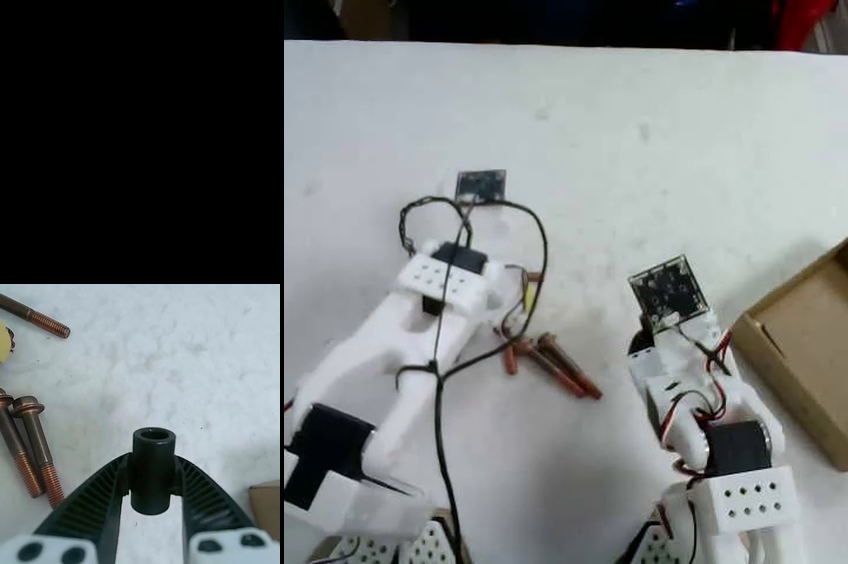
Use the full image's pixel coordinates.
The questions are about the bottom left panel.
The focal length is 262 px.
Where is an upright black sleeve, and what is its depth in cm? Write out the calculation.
Position in the image: (153, 477)
Edge pixels: (152, 427), (152, 514)
Apparent size = 514 - 427 = 87 px
Physical size: about 4.2 cm
Depth = focal length * physical size / apparent size = 262 * 4.2 / 87 = 12.6 cm
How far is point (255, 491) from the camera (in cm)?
18.8
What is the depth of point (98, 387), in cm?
19.9
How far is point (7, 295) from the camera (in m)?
0.21
